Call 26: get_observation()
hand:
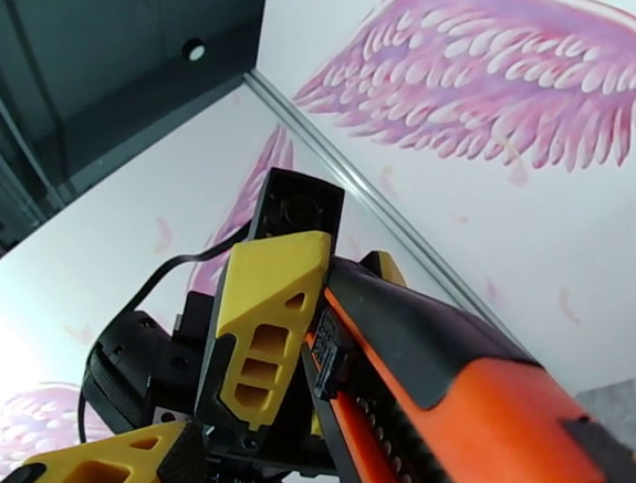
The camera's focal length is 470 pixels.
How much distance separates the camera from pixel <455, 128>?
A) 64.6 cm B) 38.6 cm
A
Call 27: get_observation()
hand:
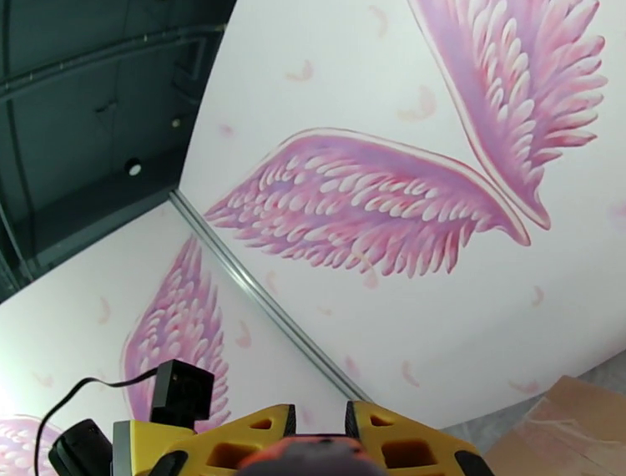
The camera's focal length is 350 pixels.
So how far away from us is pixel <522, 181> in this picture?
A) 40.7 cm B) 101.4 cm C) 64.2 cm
A
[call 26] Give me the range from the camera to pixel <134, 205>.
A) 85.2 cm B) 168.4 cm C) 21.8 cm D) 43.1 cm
A
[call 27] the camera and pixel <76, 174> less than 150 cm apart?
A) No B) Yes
A
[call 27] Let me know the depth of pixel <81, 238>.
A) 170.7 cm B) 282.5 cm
B
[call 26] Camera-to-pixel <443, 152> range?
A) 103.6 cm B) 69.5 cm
B
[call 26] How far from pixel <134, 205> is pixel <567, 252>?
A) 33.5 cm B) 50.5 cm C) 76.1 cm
C
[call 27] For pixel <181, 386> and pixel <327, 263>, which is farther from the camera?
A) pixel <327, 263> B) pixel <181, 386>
A
